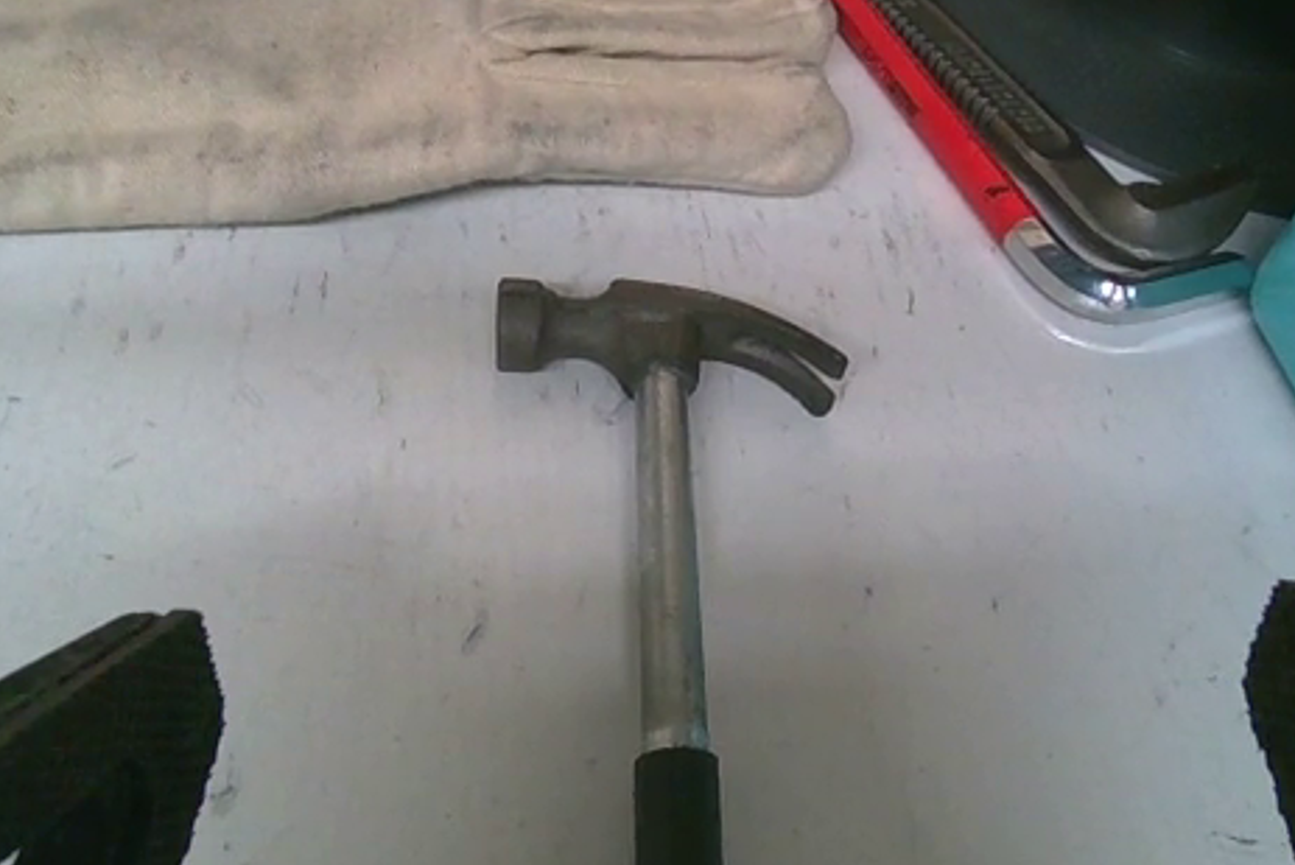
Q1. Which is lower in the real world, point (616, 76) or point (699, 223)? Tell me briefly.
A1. Of point (616, 76) and point (699, 223), point (699, 223) is lower.

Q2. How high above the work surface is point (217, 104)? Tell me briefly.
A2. Point (217, 104) is 2.0cm above the work surface.

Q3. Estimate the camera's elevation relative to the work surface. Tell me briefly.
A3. The lens's height over the work surface is 16.8cm.

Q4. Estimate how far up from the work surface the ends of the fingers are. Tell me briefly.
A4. The tool tip's height over the work surface is 7.7cm.

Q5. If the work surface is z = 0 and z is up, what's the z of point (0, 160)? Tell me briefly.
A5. Relative to the work surface, the height of point (0, 160) is 1.5cm.

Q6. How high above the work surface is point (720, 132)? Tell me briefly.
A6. Measured up from the work surface, point (720, 132) is at 1.7cm.

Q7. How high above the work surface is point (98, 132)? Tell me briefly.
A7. Measured up from the work surface, point (98, 132) is at 1.8cm.

